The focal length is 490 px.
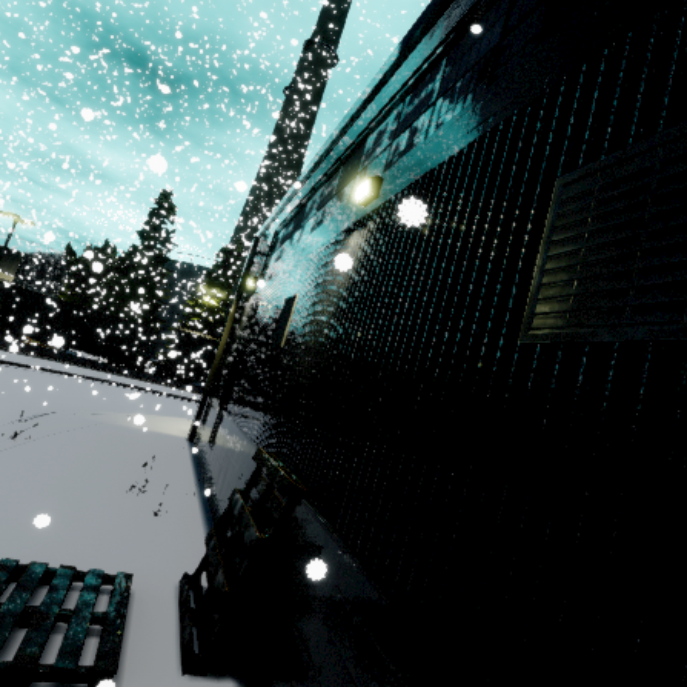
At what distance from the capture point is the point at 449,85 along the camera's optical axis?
212 inches

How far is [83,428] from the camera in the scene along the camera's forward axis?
15069 mm

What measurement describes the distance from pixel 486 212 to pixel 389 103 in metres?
4.58

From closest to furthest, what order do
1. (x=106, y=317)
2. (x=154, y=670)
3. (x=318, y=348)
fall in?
(x=154, y=670), (x=318, y=348), (x=106, y=317)

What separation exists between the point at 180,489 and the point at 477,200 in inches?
386

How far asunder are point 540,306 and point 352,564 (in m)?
2.43

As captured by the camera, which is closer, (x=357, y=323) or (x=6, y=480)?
(x=357, y=323)

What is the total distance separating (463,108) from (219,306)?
50.7m

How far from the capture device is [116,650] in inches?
180

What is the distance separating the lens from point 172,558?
7425mm

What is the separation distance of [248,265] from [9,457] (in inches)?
394

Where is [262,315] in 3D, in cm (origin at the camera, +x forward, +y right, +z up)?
(1203, -191, 73)

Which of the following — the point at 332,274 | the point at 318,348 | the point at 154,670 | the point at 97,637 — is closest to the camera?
the point at 154,670

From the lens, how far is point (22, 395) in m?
19.4

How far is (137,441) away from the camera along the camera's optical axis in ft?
49.8

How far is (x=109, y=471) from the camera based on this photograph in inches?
441

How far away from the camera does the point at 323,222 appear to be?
9.49 meters

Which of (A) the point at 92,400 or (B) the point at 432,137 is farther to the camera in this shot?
(A) the point at 92,400

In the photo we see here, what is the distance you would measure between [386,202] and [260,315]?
708 centimetres

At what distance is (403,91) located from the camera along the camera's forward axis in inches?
265

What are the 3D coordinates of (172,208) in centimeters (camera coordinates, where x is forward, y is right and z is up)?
(5457, -1827, 1497)

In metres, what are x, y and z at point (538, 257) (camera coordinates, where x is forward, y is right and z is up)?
(2.70, 1.12, 0.50)
